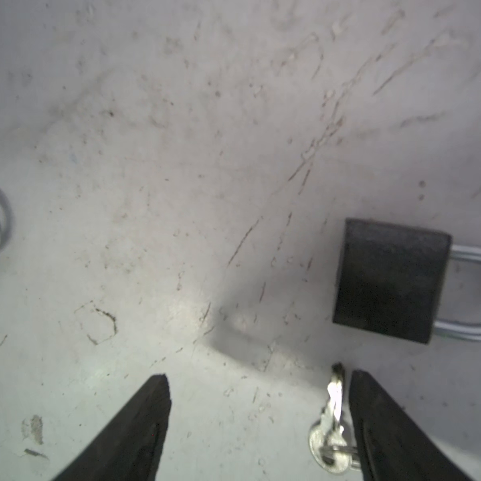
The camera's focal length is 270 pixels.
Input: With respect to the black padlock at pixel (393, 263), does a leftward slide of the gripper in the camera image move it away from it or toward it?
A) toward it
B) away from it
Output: B
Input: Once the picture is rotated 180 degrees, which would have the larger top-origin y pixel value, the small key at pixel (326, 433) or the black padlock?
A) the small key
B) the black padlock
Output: B
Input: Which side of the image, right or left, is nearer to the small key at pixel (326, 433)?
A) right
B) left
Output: A
